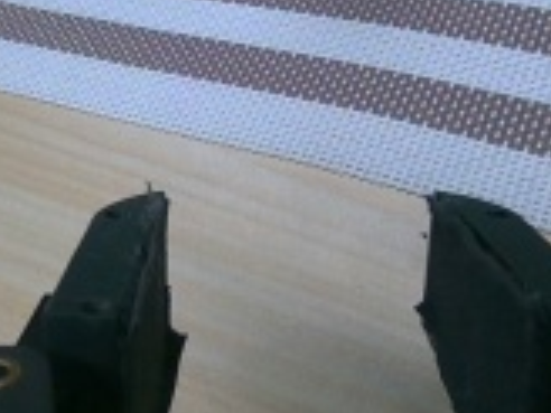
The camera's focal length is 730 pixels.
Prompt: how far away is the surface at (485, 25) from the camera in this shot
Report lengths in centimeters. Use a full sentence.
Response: The depth of the surface at (485, 25) is 15.3 cm.

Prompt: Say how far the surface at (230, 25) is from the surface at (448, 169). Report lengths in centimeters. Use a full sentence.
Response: Measured point to point, the surface at (230, 25) and the surface at (448, 169) are 6.3 cm apart.

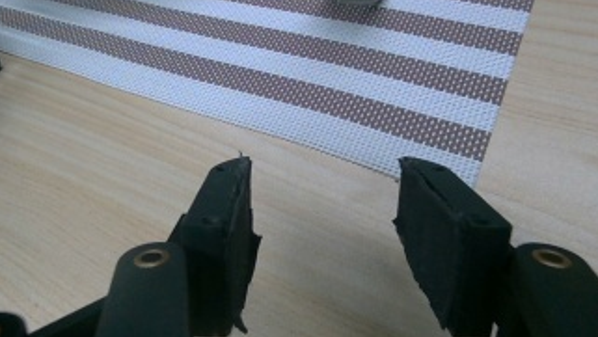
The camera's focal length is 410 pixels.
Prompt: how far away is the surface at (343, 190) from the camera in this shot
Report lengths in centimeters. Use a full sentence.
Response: The depth of the surface at (343, 190) is 13.3 cm.

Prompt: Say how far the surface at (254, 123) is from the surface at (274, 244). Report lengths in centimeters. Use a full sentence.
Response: Measured point to point, the surface at (254, 123) and the surface at (274, 244) are 4.7 cm apart.

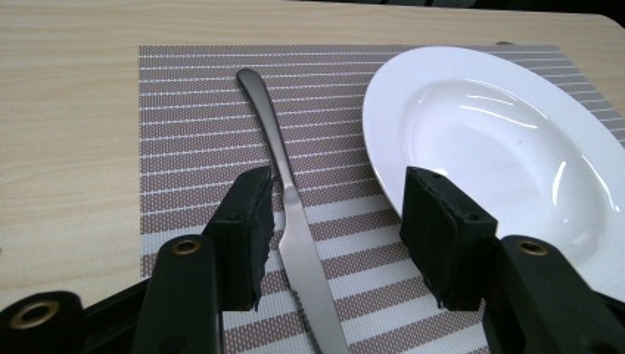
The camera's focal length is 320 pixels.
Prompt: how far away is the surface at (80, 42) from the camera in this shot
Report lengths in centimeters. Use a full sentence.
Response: The depth of the surface at (80, 42) is 22.8 cm.

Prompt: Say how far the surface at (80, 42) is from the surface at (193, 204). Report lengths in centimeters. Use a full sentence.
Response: Measured point to point, the surface at (80, 42) and the surface at (193, 204) are 15.7 cm apart.

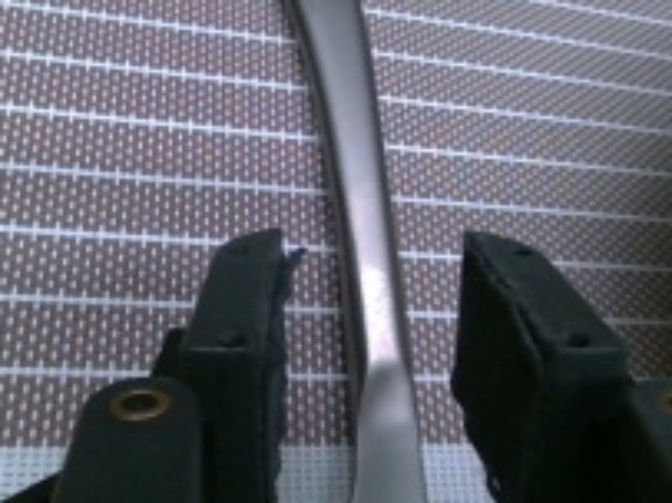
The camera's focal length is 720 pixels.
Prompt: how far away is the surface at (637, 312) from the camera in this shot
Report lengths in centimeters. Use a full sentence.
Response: The depth of the surface at (637, 312) is 15.5 cm.

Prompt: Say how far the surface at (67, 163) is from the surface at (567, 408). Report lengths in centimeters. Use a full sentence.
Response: Measured point to point, the surface at (67, 163) and the surface at (567, 408) are 9.9 cm apart.

